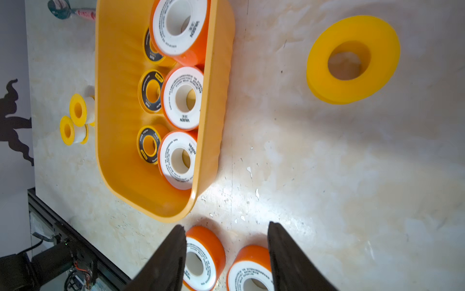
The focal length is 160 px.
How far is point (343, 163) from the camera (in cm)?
15.3
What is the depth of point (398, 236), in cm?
14.1
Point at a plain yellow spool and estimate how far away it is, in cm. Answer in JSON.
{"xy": [364, 35], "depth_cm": 12.0}
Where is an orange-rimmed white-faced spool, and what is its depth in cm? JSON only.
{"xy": [178, 148], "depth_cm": 20.7}
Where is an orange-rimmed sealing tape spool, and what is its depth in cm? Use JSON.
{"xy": [205, 256], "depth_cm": 20.6}
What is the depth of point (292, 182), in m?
0.17
